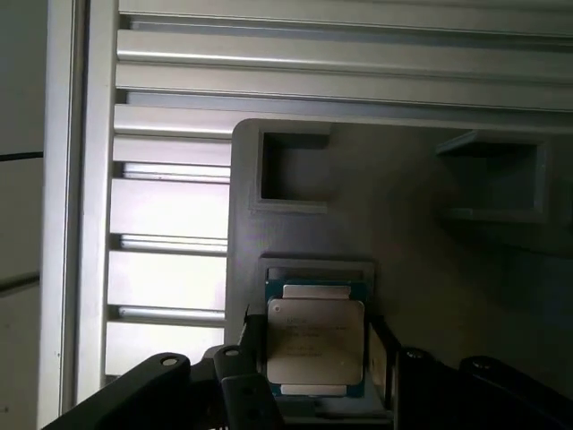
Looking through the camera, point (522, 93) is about 19.1cm away.
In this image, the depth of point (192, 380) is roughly 10.3cm.
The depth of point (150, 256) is 19.4cm.
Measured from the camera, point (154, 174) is 19.4cm away.
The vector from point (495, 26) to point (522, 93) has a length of 3.9cm.
